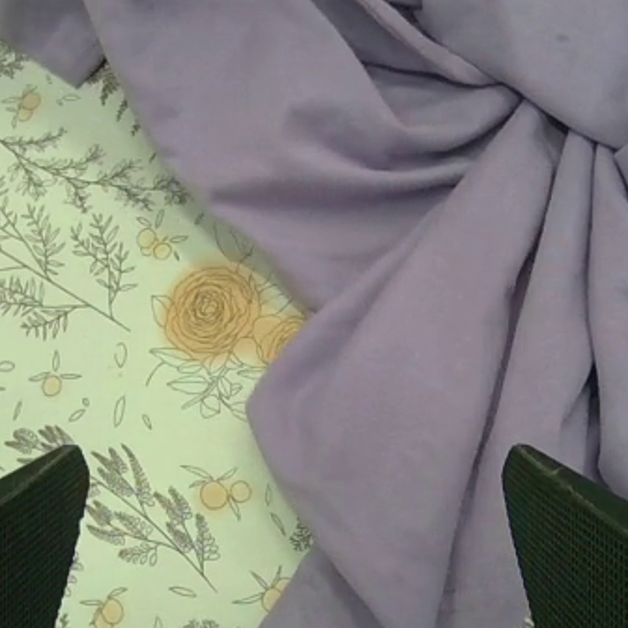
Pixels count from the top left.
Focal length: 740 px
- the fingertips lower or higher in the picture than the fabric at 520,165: Lower
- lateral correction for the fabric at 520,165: Right by 3.3 inches
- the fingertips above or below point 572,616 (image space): Above
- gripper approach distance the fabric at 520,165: 6.2 inches
